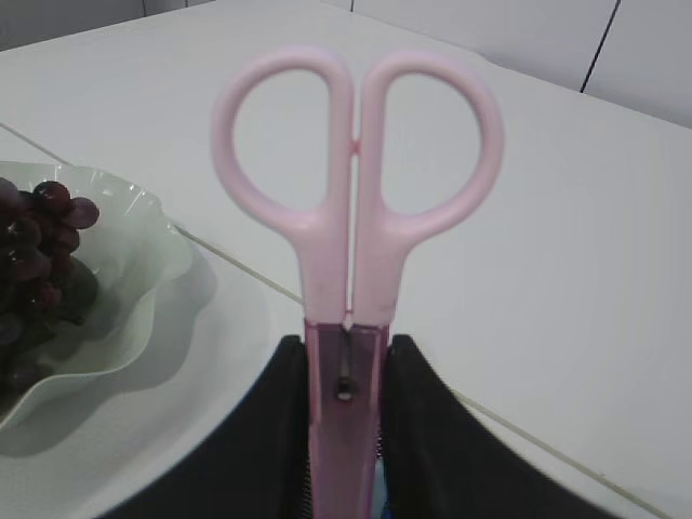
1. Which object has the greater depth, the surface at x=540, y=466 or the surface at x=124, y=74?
surface at x=124, y=74
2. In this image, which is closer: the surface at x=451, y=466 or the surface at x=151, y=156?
surface at x=451, y=466
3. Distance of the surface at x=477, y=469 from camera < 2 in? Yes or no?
No
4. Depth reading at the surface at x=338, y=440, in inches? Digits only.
4.5
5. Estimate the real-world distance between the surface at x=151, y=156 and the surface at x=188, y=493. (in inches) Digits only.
19.0
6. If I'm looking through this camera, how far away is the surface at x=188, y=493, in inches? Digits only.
2.5
